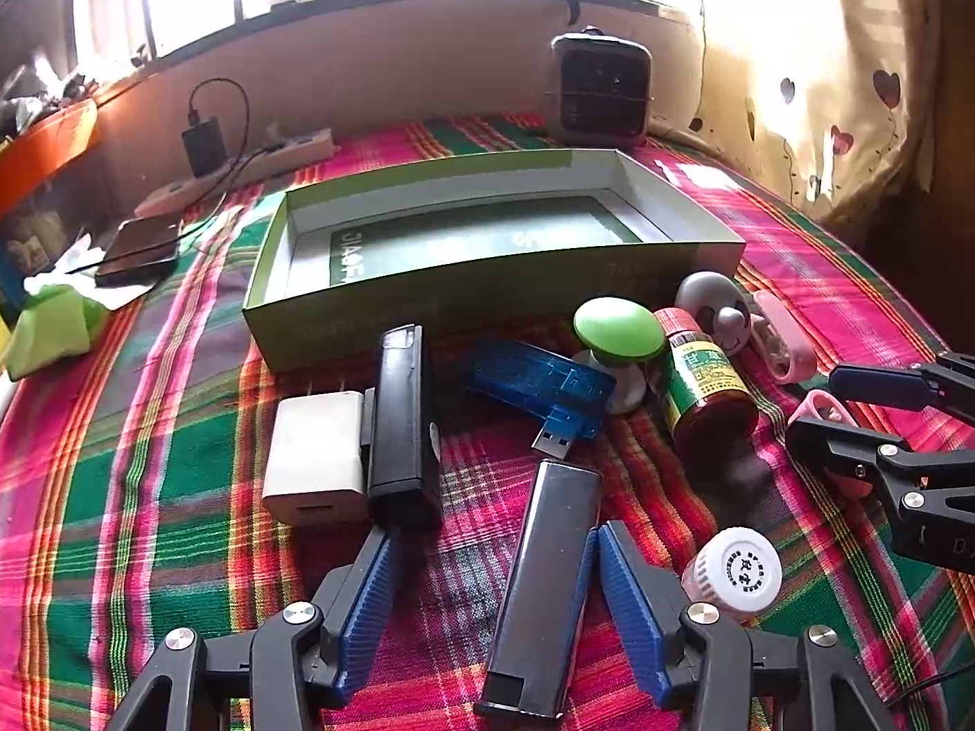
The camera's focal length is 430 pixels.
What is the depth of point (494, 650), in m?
0.10
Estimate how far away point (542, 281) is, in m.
0.17
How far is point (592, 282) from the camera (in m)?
0.18
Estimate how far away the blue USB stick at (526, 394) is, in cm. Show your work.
True size ≈ 5.0 cm
Endpoints: (467, 372), (601, 423)
Size in pixels = √((601 − 467)² + (423 − 372)²) = 143 px
Depth = focal length × true size / size in pixels = 430 × 5.0 / 143 = 15.0 cm
